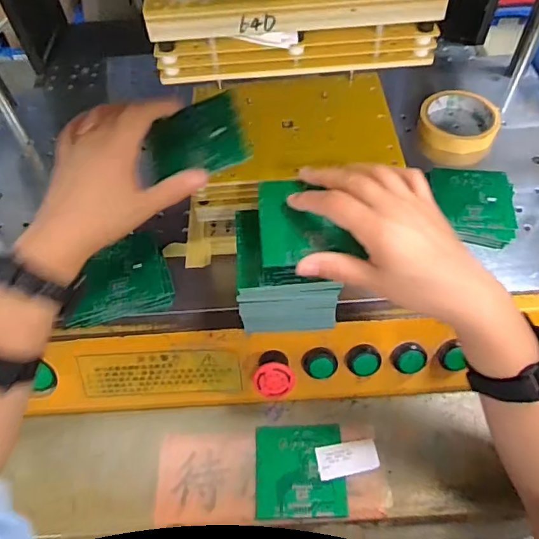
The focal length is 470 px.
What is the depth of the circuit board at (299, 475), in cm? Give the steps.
Edge pixels: (301, 425), (301, 519)
Physical size: about 8.8 cm
Apparent size = 519 - 425 = 94 px
Distance = focal length * physical size / apparent size = 470 * 8.8 / 94 = 44.0 cm
